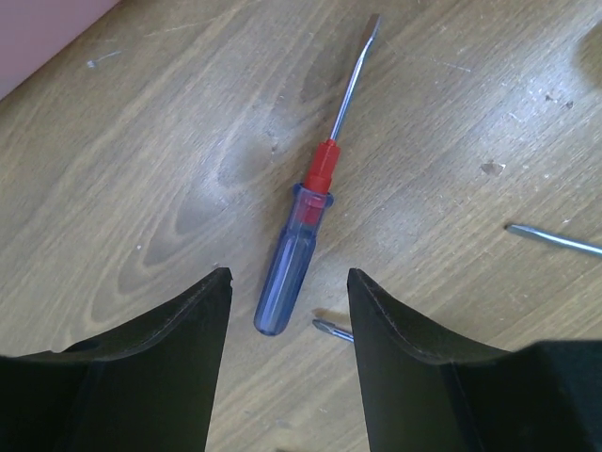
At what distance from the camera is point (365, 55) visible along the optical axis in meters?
0.161

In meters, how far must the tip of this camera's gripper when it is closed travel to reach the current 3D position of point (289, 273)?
0.033

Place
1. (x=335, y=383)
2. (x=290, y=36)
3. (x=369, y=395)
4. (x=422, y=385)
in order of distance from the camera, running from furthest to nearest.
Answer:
1. (x=335, y=383)
2. (x=290, y=36)
3. (x=369, y=395)
4. (x=422, y=385)

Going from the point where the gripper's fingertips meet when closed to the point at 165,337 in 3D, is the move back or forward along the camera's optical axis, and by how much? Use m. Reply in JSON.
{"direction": "back", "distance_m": 0.067}

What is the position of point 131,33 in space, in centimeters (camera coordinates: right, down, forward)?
(-7.9, -9.0, 16.8)

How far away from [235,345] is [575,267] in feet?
0.632

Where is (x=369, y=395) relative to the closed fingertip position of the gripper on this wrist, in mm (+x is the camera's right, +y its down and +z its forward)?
(25, 28, -46)

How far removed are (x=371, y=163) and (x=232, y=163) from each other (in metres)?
0.069

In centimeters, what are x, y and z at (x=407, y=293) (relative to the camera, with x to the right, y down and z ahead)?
(5.7, 3.5, 20.3)

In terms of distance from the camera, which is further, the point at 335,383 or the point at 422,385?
the point at 335,383

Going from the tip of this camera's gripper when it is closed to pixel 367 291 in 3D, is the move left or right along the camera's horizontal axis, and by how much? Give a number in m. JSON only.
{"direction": "right", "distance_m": 0.026}

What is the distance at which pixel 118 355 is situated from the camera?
0.066 m

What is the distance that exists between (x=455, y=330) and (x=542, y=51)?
146 millimetres

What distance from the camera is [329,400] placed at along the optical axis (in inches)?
8.85

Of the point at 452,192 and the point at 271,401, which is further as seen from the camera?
the point at 271,401

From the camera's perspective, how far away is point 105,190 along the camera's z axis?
0.622 feet

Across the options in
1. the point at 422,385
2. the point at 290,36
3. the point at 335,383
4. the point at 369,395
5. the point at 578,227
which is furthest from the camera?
the point at 335,383

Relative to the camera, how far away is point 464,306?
0.204 meters

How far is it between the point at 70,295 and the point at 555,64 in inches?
10.88

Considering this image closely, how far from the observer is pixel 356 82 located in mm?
166

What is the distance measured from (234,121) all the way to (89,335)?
0.501 ft

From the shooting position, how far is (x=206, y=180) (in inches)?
7.36

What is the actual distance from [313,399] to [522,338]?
0.418 ft

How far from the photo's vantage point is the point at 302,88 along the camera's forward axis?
0.173 meters

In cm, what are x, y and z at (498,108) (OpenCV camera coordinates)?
(9.2, -5.8, 17.3)

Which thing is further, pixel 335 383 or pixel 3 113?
pixel 335 383

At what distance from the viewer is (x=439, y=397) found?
51 mm
